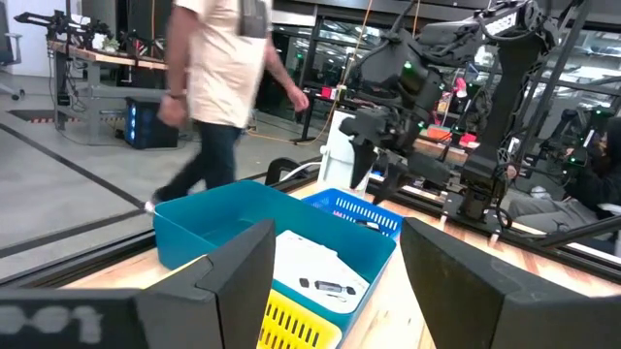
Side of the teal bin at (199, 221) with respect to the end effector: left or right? left
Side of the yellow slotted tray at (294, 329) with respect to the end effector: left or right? left
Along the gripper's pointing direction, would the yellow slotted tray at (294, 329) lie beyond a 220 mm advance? no
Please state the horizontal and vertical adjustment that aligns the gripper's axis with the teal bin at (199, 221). left 16.6 cm / down 14.8 cm
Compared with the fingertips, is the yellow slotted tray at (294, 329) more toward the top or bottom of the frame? bottom
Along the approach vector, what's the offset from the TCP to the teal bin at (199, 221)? 28.7 cm
